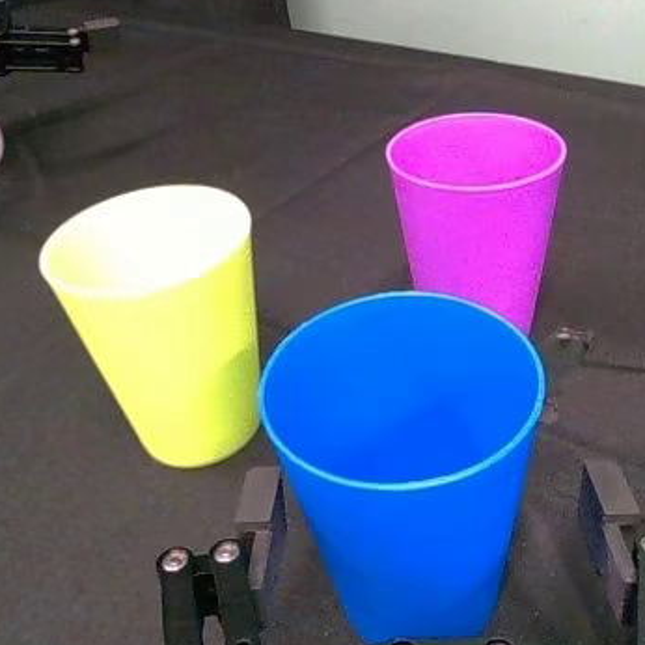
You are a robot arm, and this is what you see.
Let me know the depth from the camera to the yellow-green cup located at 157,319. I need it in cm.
20.5 centimetres.

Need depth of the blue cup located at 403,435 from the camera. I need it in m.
0.215 metres.

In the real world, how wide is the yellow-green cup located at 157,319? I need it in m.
0.054 metres.

